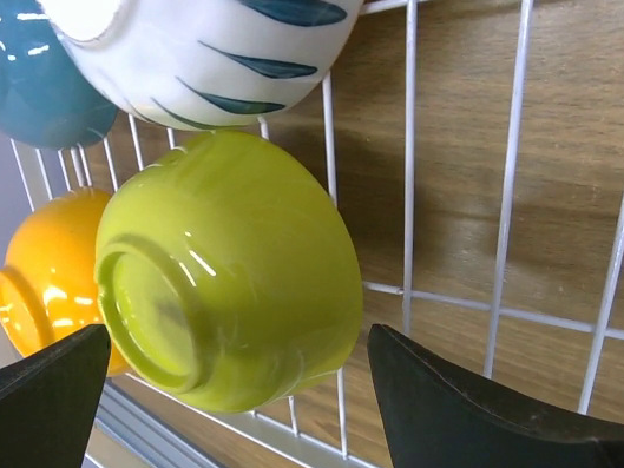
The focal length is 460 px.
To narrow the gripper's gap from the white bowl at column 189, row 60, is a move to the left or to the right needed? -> left
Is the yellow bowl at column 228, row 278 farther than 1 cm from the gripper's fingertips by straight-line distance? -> Yes.
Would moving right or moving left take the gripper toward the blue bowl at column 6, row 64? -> left
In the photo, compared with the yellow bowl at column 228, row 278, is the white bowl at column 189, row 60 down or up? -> up
